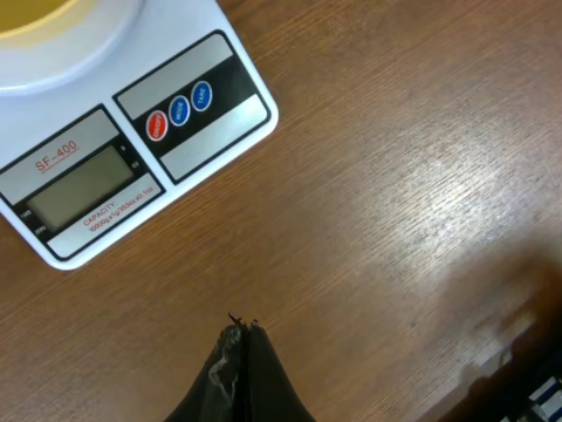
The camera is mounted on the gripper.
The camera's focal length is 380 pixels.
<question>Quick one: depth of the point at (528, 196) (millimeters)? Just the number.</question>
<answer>294</answer>
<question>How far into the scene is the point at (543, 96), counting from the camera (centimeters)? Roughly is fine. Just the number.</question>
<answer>29</answer>
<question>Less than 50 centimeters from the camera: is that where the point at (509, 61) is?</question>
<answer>yes</answer>
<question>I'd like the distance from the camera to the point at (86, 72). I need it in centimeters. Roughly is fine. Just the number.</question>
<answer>18</answer>
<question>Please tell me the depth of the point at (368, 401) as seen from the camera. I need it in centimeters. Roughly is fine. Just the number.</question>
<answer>27</answer>
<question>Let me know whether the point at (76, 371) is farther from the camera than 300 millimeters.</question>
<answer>no</answer>
